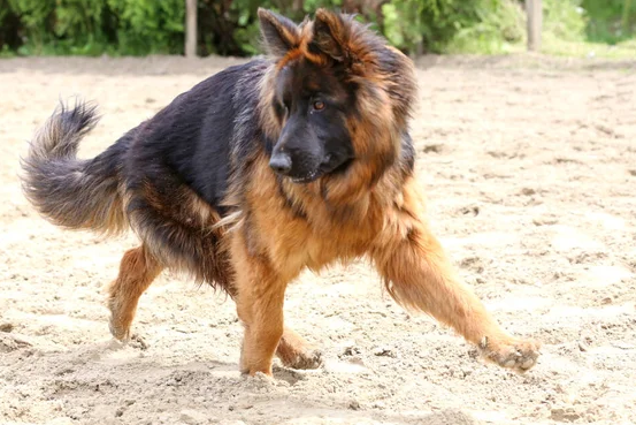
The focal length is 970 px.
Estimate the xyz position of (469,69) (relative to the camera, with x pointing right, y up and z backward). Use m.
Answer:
(1.86, 1.75, -11.85)

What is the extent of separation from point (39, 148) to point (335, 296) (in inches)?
71.6

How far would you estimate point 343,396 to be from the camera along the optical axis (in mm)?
4045

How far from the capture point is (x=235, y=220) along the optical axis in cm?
434

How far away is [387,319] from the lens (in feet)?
16.5

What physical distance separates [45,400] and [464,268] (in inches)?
102

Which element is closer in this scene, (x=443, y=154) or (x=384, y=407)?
(x=384, y=407)

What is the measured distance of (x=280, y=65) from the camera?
3.98 m

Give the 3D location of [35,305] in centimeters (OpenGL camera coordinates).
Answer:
(-152, -50, -521)

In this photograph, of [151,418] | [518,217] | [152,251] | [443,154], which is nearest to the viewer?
[151,418]

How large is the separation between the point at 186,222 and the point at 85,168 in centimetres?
78

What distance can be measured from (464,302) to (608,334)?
925mm

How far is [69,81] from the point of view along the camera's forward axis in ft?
38.9

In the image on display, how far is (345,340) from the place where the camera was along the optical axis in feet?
15.9

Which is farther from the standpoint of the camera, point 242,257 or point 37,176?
point 37,176

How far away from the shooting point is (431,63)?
12.5 m

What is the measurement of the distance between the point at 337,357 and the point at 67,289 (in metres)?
1.81

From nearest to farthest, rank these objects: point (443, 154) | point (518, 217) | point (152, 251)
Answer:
point (152, 251) → point (518, 217) → point (443, 154)

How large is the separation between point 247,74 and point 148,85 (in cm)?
692

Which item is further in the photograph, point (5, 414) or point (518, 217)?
point (518, 217)

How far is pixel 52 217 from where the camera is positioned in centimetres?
527

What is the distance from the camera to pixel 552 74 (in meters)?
11.1

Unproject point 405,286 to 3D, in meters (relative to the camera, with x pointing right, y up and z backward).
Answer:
(0.38, -0.32, -4.18)
